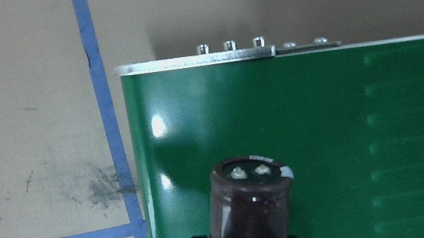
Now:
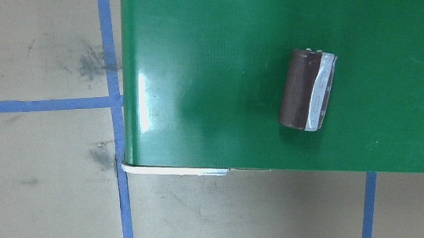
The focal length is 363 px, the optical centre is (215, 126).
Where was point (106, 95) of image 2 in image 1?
[127, 222]
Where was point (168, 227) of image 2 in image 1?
out of view
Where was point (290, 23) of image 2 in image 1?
[357, 128]
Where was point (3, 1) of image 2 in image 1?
out of view
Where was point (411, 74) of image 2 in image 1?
out of view
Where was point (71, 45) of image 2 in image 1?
[77, 171]
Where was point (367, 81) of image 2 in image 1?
out of view
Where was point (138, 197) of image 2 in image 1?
out of view
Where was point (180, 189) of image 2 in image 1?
out of view
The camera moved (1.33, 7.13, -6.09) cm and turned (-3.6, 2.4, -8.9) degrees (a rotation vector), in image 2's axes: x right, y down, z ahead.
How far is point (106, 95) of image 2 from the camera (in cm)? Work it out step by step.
Match in image 1: (127, 222)
Lens distortion: small
Corrected for the turn = (127, 222) rotated by (3.6, -2.4, 8.9) degrees = (100, 183)
Disparity in y = 183 − 95 = 88 px
Pixels from centre = 183 − 126 = 57 px
Depth = (focal length × move down − pixels from centre × move ahead) ÷ disparity = (363 × 7.13 − 57 × (-6.09)) ÷ 88 = (2588.19 − (-347.13)) ÷ 88 = 2935.32 ÷ 88 = 33.4 cm
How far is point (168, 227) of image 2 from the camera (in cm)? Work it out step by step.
Match in image 1: out of view, so can't triangulate
Estimated depth ≈ 36.2 cm
